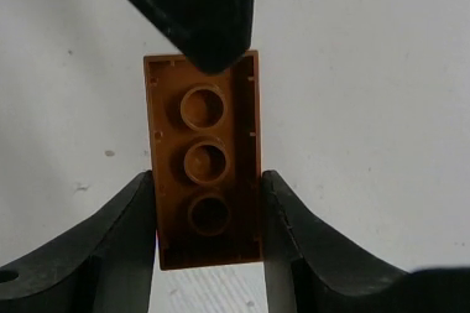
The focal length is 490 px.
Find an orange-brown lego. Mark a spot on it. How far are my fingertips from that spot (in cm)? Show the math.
Where the fingertips would meet: pixel (210, 183), depth ≈ 14.9 cm
Orange-brown lego: pixel (204, 121), depth ≈ 13.8 cm
Forward = object depth − fingertip depth = 13.8 − 14.9 = -1.1 cm
Right of the fingertips ≈ -0.1 cm
Down from the fingertips ≈ -1.9 cm
Total distance = √(forward² + right² + down²) = √((-1.1)² + (-0.1)² + (-1.9)²) = 2.2 cm
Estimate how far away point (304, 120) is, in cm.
35.5
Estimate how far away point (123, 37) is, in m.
0.327
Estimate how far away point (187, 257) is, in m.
0.145
